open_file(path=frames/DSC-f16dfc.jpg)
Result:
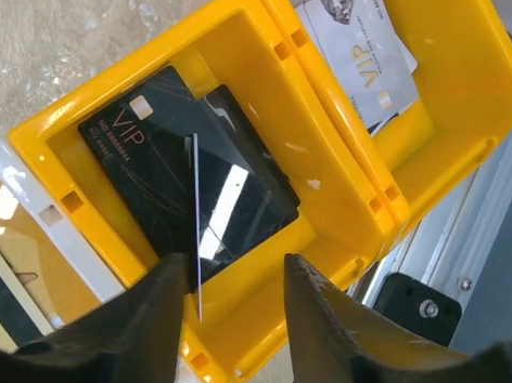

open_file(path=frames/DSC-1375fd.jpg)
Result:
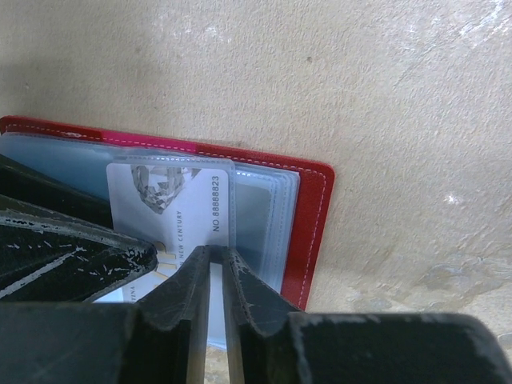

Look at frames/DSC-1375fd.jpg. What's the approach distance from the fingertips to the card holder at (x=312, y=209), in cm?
1.2cm
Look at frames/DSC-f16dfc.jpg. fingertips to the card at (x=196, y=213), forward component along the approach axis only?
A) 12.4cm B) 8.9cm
B
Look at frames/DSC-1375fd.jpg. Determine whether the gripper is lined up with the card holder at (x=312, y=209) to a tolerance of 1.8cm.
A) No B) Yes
A
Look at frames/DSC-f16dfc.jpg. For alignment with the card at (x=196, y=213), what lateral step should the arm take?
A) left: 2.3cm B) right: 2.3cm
A
